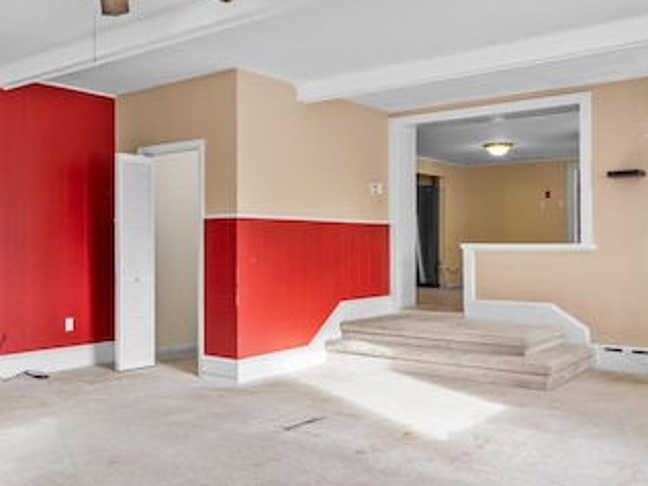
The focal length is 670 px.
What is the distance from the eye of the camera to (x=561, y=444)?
3.87 meters

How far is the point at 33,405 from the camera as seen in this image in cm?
479

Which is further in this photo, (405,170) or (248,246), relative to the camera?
(405,170)

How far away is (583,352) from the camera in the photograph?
6057 mm

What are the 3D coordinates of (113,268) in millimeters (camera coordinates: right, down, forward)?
(-2127, 257, 6670)

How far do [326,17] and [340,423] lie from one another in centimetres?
271

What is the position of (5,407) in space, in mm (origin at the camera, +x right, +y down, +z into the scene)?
(-2291, 1180, 4723)

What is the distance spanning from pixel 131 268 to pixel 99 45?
2.11 metres

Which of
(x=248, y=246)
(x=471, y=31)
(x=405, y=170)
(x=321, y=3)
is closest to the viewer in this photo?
(x=321, y=3)

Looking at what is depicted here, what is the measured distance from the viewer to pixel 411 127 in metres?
7.87

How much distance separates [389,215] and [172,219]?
2.47 meters

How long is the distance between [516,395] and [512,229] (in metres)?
8.08

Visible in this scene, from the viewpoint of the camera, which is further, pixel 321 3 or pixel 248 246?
pixel 248 246

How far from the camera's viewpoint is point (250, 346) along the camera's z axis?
575cm

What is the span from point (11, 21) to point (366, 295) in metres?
4.34

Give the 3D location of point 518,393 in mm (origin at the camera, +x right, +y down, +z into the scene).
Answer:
(1489, 1157, 5178)

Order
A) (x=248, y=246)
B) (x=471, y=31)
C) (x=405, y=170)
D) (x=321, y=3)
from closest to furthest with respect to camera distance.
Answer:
(x=321, y=3) < (x=471, y=31) < (x=248, y=246) < (x=405, y=170)

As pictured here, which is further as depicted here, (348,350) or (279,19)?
(348,350)

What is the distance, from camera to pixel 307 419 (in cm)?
443

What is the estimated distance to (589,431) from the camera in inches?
162

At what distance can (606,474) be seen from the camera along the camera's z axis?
11.1 feet

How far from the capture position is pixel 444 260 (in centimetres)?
1253

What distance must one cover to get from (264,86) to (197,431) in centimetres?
317
